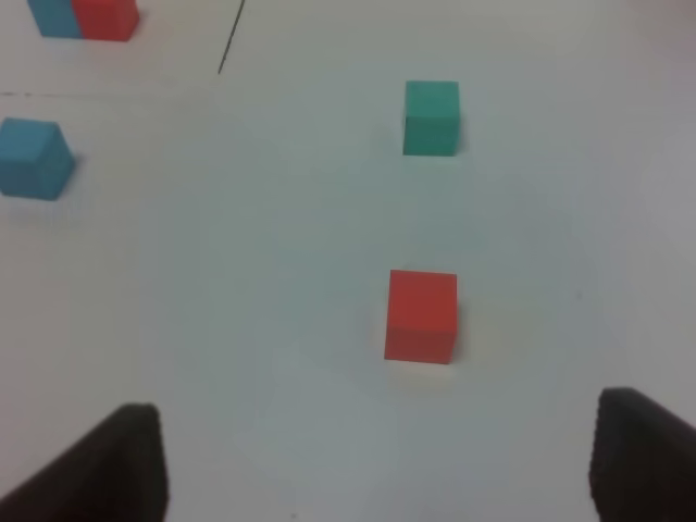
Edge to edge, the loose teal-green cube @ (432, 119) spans 4.0cm.
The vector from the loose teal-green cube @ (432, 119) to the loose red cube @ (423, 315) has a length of 18.1cm.
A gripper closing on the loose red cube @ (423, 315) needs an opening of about 4.0cm.
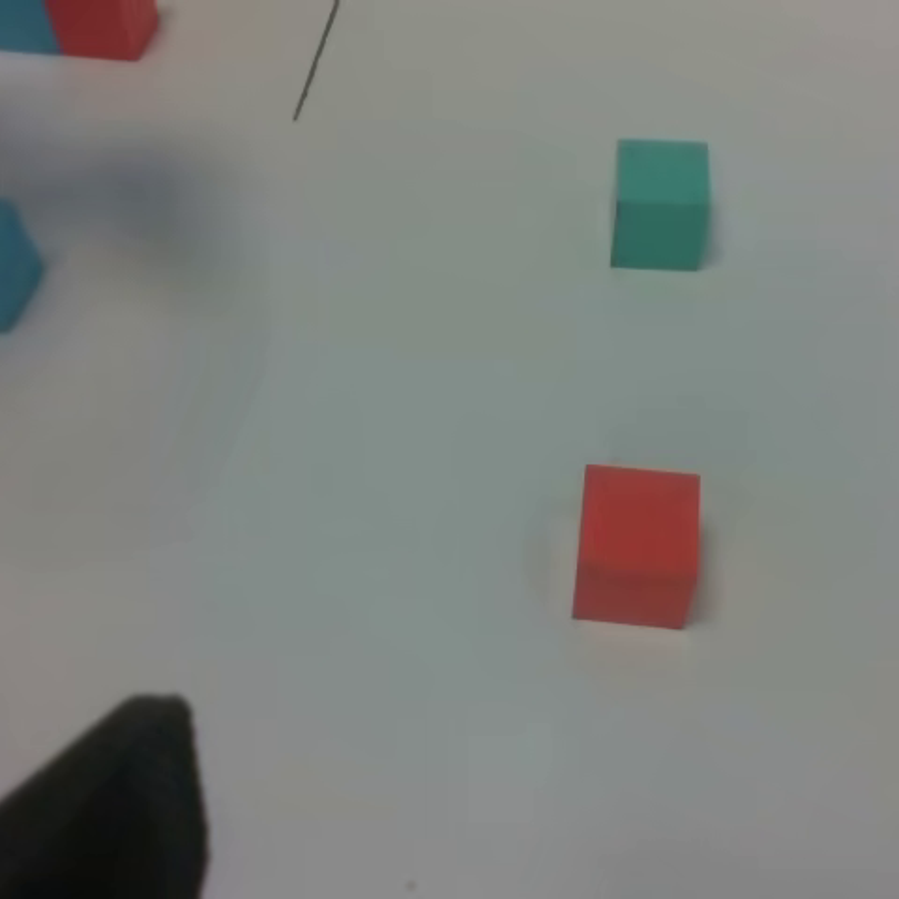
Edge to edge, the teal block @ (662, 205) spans 4.0cm.
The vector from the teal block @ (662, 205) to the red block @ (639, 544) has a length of 18.1cm.
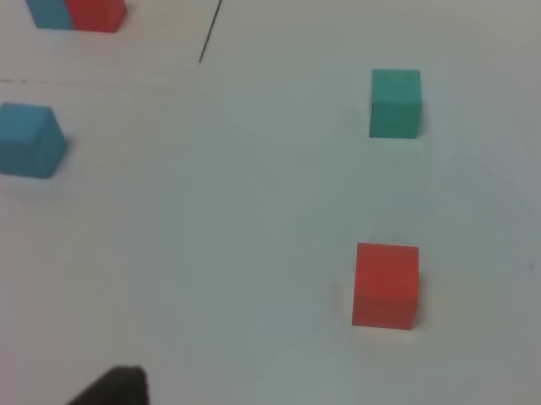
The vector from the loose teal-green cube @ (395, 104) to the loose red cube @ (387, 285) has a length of 18.1cm.
